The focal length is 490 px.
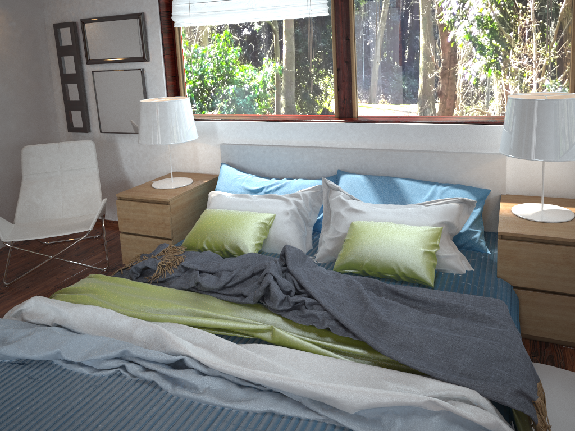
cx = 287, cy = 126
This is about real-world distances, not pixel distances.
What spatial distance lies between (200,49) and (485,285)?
2481 mm

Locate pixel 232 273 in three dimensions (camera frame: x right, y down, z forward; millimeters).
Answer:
(-237, 636, 2121)

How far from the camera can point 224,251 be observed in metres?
2.58

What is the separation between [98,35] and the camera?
12.5 ft

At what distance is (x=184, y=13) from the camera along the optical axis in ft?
11.8

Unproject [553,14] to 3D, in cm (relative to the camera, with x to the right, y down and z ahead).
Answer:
(145, -61, 267)

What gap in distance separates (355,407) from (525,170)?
1.84 m

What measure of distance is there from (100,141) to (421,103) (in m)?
2.59

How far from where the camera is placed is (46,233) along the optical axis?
3.15m

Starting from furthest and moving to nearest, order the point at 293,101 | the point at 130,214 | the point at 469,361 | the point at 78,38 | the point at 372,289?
1. the point at 78,38
2. the point at 293,101
3. the point at 130,214
4. the point at 372,289
5. the point at 469,361

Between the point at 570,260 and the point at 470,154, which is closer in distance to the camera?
the point at 570,260

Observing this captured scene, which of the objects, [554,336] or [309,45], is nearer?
[554,336]

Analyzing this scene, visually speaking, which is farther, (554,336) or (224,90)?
(224,90)

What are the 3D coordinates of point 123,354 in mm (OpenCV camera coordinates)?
(-574, 802, 1719)

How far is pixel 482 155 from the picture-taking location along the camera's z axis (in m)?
2.77

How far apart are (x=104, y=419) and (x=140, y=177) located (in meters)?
2.55

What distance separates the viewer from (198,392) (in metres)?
1.57

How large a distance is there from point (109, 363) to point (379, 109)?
211 cm

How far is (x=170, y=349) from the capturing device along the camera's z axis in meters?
1.70

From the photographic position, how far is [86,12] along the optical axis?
152 inches

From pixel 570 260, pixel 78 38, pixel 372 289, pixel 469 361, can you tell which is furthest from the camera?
pixel 78 38

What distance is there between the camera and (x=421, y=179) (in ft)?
9.63

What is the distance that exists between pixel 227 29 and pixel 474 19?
1.67 metres
